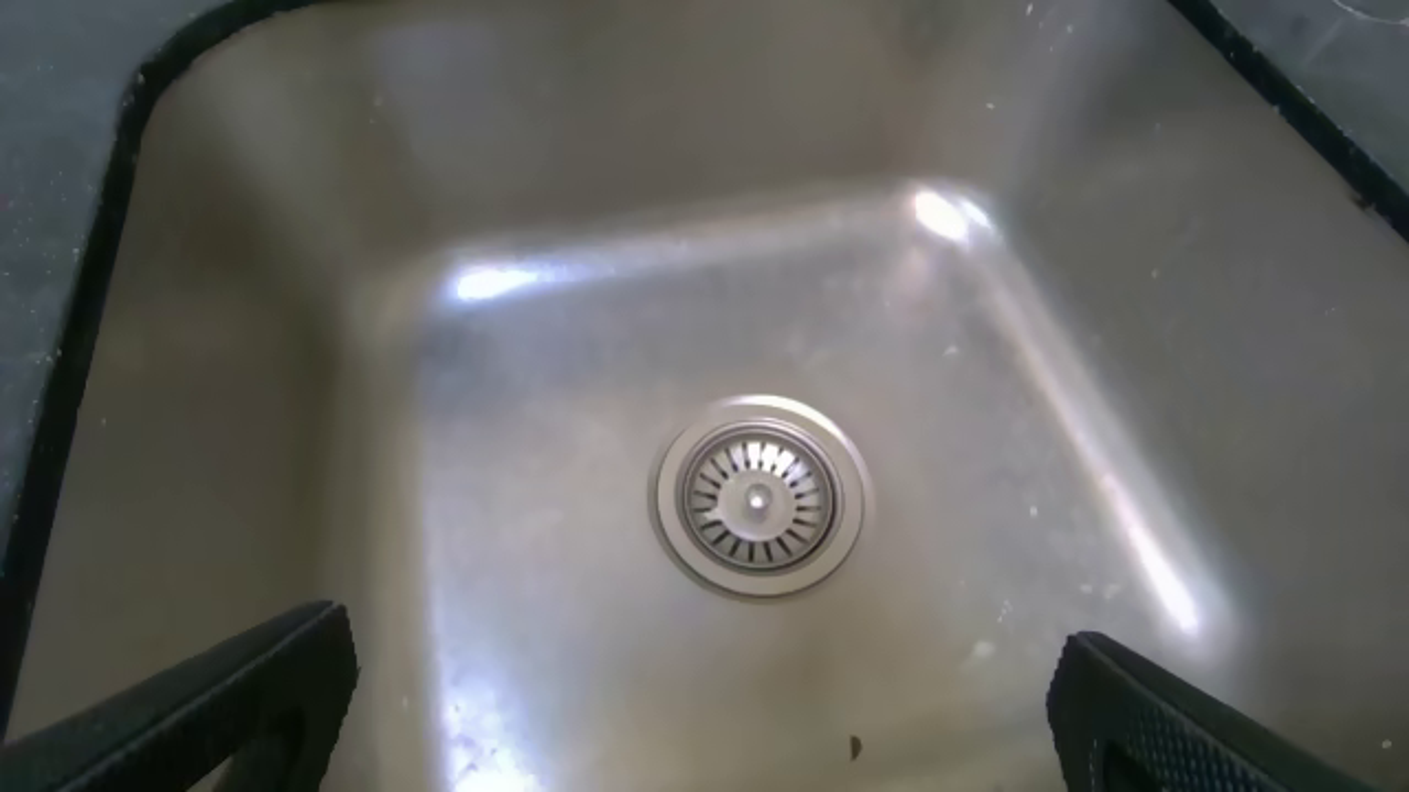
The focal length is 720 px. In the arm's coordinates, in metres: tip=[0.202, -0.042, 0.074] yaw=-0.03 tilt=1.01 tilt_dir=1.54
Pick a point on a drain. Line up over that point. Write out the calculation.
Drain: at (758, 493)
Going straight down, the gripper lands at: (694, 753)
Gap right in the image ≈ 0.031 m
Gap up in the image ≈ 0.133 m
Image right, in the arm's axes = (cos(yaw), sin(yaw)) = (cos(-0.03), sin(-0.03)) = (1.000, -0.030)
Image up, in the arm's axes = (-sin(yaw), cos(yaw)) = (0.030, 1.000)
Move = gap right × image right + gap up × image up = 0.031 × (1.000, -0.030) + 0.133 × (0.030, 1.000) = (0.035, 0.132) m
Goal = tip + move = (0.202, -0.042) + (0.035, 0.132) = (0.237, 0.090) m
Distance to move = √(0.035² + 0.132²) = 0.137 m
Lined up already (within 0.02 m)? 0.137 ≥ 0.02, so no
